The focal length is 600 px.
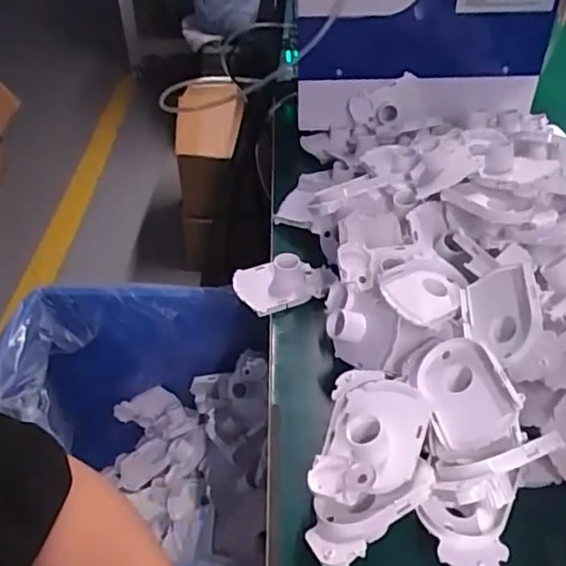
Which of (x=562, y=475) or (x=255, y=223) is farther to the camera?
(x=255, y=223)

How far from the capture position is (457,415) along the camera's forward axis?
446 mm

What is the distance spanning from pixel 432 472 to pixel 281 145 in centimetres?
68.7

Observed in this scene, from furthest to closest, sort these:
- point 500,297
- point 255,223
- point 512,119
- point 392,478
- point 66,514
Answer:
point 255,223 > point 512,119 > point 500,297 > point 392,478 > point 66,514

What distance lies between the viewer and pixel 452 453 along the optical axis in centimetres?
43.5

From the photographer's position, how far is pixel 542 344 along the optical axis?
44.2cm

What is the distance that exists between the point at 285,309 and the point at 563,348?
264mm

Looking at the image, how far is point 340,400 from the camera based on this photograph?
48.3cm

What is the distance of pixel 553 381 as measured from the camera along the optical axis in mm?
444

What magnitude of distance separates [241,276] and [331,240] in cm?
10.9

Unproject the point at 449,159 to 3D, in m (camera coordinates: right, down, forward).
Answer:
(0.175, -0.130, 0.634)

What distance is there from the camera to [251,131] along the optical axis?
1089mm

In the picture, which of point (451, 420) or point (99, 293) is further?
point (99, 293)

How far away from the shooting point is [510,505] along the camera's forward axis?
1.345ft

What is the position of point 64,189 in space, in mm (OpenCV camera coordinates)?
(-682, -292, 1881)

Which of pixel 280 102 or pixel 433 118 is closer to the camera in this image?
pixel 433 118

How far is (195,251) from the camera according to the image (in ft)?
5.45

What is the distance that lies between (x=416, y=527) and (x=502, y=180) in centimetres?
34.3

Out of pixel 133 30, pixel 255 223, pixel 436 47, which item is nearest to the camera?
pixel 436 47

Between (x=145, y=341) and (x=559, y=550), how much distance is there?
58.2 centimetres

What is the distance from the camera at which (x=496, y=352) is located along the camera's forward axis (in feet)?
1.55

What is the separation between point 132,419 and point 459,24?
75.7cm

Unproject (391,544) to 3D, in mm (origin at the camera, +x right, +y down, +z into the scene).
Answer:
(75, 180, 414)
